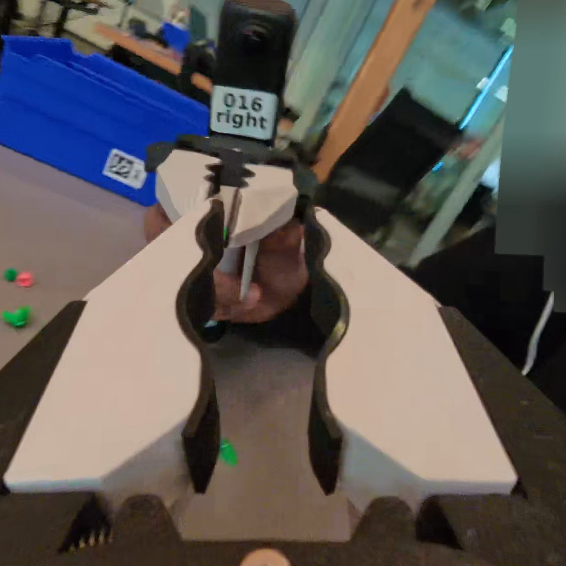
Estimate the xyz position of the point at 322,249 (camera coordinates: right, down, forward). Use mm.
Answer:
(9, -9, 116)

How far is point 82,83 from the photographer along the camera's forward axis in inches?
17.35

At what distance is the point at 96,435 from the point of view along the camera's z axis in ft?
0.230

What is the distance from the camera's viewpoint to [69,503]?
6.2 centimetres

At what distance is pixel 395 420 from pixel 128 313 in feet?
0.171

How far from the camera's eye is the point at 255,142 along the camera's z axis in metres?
0.298

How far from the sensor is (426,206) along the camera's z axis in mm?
4945

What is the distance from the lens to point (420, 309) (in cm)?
9.4

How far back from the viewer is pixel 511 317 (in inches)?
14.42

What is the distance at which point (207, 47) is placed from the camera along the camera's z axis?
62.39 inches

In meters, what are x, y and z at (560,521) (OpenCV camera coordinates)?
(0.034, 0.029, 0.062)

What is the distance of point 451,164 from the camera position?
479.6cm

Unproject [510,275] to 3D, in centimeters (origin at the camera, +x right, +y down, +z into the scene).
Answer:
(17.4, -0.8, 37.0)
